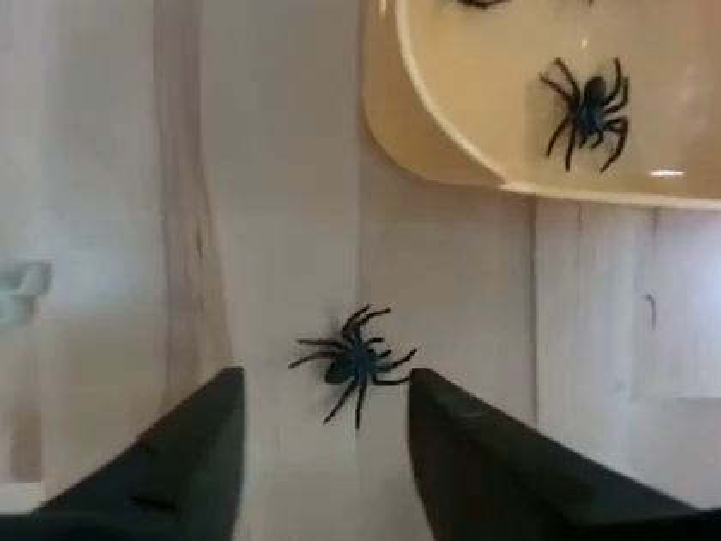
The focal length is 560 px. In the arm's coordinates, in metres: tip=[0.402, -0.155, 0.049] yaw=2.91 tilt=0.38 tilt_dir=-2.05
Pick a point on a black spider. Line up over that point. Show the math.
Black spider: at (352, 363)
Going straight down, the gripper lands at: (305, 369)
Offset right in the image: about 0.014 m
Offset up in the image: about 0.001 m
Image right, in the arm's axes = (cos(yaw), sin(yaw)) = (cos(2.91), sin(2.91)) = (-0.973, 0.230)
Image up, in the arm's axes = (-sin(yaw), cos(yaw)) = (-0.230, -0.973)
Move = offset right * image right + offset up * image up = 0.014 * (-0.973, 0.230) + 0.001 * (-0.230, -0.973) = (-0.014, 0.002) m
Target = tip + move = (0.402, -0.155) + (-0.014, 0.002) = (0.388, -0.153) m
Length of the move = sqrt((-0.014)^2 + 0.002^2) = 0.014 m
Already lined up (within 0.02 m)? 0.014 < 0.02, so yes
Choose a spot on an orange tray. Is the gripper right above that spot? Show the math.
Orange tray: at (428, 119)
Going straight down, the gripper lands at: (305, 369)
Offset right in the image: about 0.015 m
Offset up in the image: about 0.052 m
Image right, in the arm's axes = (cos(yaw), sin(yaw)) = (cos(2.91), sin(2.91)) = (-0.973, 0.230)
Image up, in the arm's axes = (-sin(yaw), cos(yaw)) = (-0.230, -0.973)
Move = offset right * image right + offset up * image up = 0.015 * (-0.973, 0.230) + 0.052 * (-0.230, -0.973) = (-0.027, -0.047) m
Target = tip + move = (0.402, -0.155) + (-0.027, -0.047) = (0.375, -0.202) m
Length of the move = sqrt((-0.027)^2 + (-0.047)^2) = 0.054 m
Lined up (within 0.02 m)? 0.054 >= 0.02, so no
